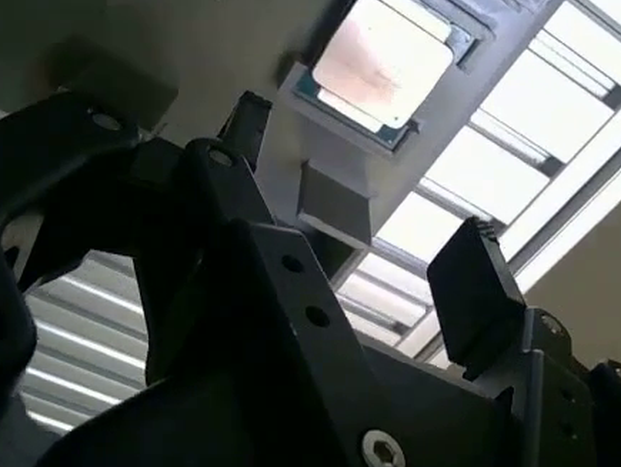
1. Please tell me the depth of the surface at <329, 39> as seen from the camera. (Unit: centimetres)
Approximately 20.1cm
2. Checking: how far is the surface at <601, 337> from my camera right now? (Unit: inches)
Approximately 55.4in
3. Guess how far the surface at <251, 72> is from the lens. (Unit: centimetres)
Approximately 22.2cm
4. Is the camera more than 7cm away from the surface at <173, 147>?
Yes
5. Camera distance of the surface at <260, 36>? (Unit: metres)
Approximately 0.214m
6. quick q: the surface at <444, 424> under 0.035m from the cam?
No
